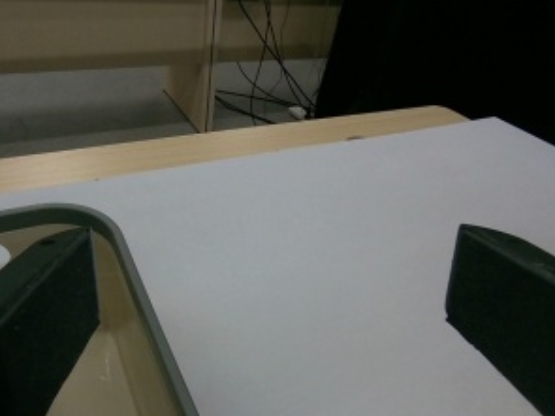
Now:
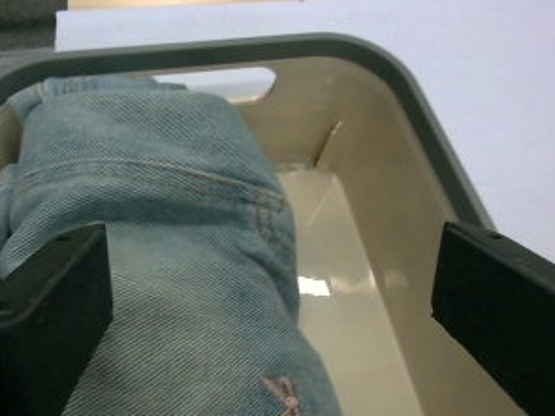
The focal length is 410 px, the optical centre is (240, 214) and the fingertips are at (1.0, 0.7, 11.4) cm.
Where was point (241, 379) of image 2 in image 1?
out of view
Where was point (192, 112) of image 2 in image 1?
out of view
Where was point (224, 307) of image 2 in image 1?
out of view
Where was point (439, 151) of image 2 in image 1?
[137, 299]
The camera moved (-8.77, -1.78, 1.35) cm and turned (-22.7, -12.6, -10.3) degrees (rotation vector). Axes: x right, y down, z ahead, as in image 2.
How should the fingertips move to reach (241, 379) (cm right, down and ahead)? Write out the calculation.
Same point in image 1: out of view, so can't triangulate
Depth ≈ 12.7 cm
Right of the camera = (x - centre x) × depth / focal length = (241 - 240) × 12.7 / 410 = 0.0 cm
Down from the camera = (y - centre y) × depth / focal length = (379 - 214) × 12.7 / 410 = 5.1 cm
From the fingertips = (right, down, depth) - fingertips = (0.0, 5.1, 12.7) - (1.0, 0.7, 11.4) = (-1.0, 4.4, 1.3) cm
Is that point where the fingertips would close? no
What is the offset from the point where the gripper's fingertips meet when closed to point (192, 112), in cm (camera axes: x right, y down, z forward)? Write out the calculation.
Same point in image 1: out of view, so can't triangulate
Depth ≈ 17.1 cm
Right of the camera = (x - centre x) × depth / focal length = (192 - 240) × 17.1 / 410 = -2.0 cm
Down from the camera = (y - centre y) × depth / focal length = (112 - 214) × 17.1 / 410 = -4.3 cm
From the fingertips = (right, down, depth) - fingertips = (-2.0, -4.3, 17.1) - (1.0, 0.7, 11.4) = (-3.0, -5.0, 5.7) cm
Is that point where the fingertips would close? no
